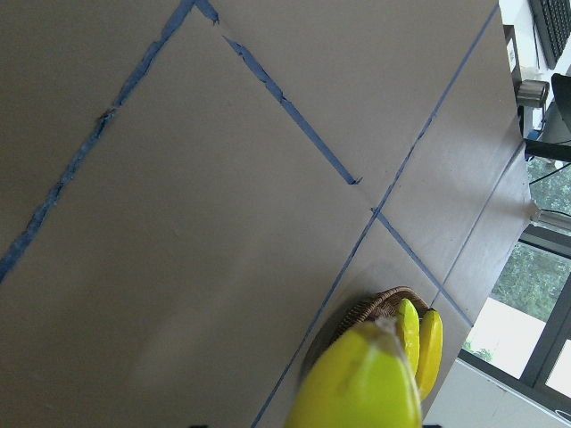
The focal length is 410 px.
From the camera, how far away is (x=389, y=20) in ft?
1.590

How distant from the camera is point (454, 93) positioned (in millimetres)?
655

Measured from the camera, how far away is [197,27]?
323 mm

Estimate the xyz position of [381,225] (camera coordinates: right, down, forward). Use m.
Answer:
(0.145, 0.013, 0.630)

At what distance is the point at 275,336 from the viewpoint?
53.1 cm

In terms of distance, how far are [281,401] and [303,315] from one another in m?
0.139

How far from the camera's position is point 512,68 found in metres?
0.879

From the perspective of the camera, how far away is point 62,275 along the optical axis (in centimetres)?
31.3

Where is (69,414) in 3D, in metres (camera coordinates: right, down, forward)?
(-0.186, 0.170, 0.355)

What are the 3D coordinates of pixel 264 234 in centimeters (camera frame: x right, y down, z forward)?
(-2.3, 2.0, 45.6)

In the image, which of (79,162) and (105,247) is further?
(105,247)

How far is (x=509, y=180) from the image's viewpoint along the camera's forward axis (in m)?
0.997

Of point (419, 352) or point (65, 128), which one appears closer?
point (65, 128)

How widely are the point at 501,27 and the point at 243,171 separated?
0.572 m

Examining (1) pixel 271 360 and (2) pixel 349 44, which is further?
(1) pixel 271 360

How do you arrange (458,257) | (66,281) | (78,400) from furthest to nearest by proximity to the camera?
(458,257), (78,400), (66,281)

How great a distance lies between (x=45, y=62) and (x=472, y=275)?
1.029 m

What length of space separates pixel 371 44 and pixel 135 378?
0.434 meters

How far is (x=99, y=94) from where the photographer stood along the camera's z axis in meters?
0.289

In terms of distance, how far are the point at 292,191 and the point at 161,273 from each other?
0.554 feet

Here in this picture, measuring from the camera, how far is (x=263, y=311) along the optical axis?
1.636 feet

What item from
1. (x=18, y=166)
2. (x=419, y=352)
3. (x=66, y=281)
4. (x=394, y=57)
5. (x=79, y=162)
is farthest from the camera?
(x=419, y=352)

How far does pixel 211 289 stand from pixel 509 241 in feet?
3.408
